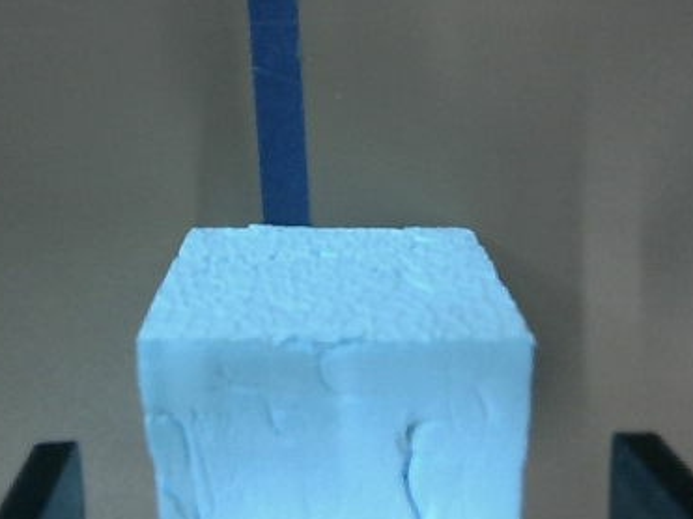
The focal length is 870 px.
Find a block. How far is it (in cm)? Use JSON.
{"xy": [337, 372], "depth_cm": 12.5}
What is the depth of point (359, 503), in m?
0.128
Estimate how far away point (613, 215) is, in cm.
17.7
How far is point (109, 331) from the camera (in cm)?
19.0
